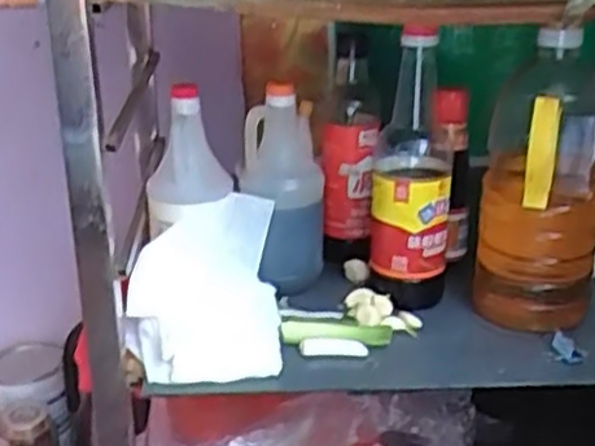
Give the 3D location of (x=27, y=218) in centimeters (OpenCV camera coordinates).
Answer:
(-39.2, -0.7, 125.6)

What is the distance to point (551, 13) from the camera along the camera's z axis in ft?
2.147

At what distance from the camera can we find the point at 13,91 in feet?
3.936

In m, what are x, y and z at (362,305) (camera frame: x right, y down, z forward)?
(0.062, 0.079, 0.840)

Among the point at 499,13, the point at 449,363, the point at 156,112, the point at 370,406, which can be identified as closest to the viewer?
the point at 499,13

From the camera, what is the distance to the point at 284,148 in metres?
0.864

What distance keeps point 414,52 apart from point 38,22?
581 millimetres

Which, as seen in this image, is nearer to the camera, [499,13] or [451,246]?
[499,13]

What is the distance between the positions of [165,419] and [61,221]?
19.37 inches

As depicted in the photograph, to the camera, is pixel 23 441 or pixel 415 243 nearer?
pixel 415 243

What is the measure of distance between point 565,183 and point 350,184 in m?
0.226

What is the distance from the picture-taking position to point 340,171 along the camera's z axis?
914mm

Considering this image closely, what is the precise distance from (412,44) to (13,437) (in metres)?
0.764

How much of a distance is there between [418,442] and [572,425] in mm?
261

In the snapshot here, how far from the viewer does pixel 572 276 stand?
2.559 ft

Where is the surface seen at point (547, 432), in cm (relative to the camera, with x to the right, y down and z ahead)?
(31.1, 26.1, 109.5)

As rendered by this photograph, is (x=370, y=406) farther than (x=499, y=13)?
Yes

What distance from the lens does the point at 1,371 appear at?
4.322 ft

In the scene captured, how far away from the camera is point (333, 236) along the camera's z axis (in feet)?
3.142

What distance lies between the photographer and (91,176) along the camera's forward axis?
2.306 feet

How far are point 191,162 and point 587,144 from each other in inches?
14.62

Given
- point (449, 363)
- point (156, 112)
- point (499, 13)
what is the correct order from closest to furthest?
point (499, 13), point (449, 363), point (156, 112)

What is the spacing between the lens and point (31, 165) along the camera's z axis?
122.2 centimetres
